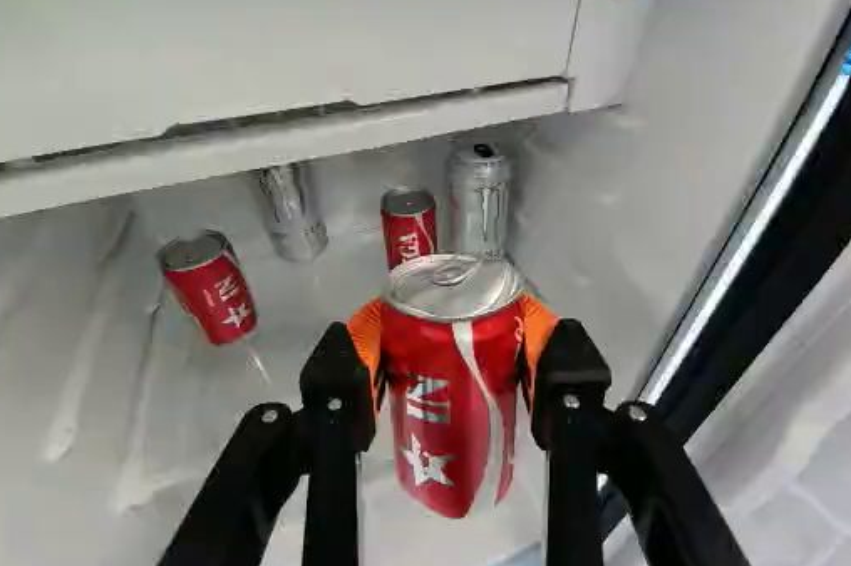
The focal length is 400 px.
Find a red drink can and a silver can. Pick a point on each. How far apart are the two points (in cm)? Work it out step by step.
Red drink can: pixel (458, 419), depth ≈ 16.0 cm
Silver can: pixel (479, 171), depth ≈ 36.9 cm
Offset across the image ≈ 13.7 cm
Depth offset = 36.9 - 16.0 = 20.9 cm
Total distance = √(offset across the image² + depth offset²) = √(13.7² + 20.9²) = 25.0 cm
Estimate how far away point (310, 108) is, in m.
0.196
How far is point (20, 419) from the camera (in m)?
0.216
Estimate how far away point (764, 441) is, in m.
0.205
